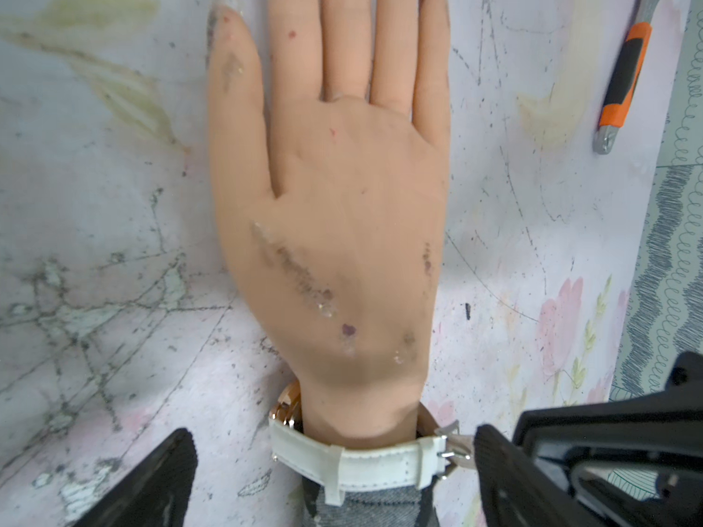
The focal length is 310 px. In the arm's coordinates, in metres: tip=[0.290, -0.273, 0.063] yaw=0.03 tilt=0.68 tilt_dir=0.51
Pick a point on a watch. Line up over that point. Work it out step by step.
Watch: pixel (407, 464)
Going straight down, the gripper lands at: (268, 378)
Error right in the image: about 0.031 m
Error up in the image: about -0.020 m
Image right, in the arm's axes = (cos(yaw), sin(yaw)) = (cos(0.03), sin(0.03)) = (1.000, 0.030)
Image up, in the arm's axes = (-sin(yaw), cos(yaw)) = (-0.030, 1.000)
Move = error right * image right + error up * image up = 0.031 * (1.000, 0.030) + (-0.020) * (-0.030, 1.000) = (0.032, -0.019) m
Goal = tip + move = (0.290, -0.273) + (0.032, -0.019) = (0.322, -0.292) m
Length of the move = sqrt(0.032^2 + (-0.019)^2) = 0.037 m
Already lined up (within 0.02 m)? 0.037 >= 0.02, so no
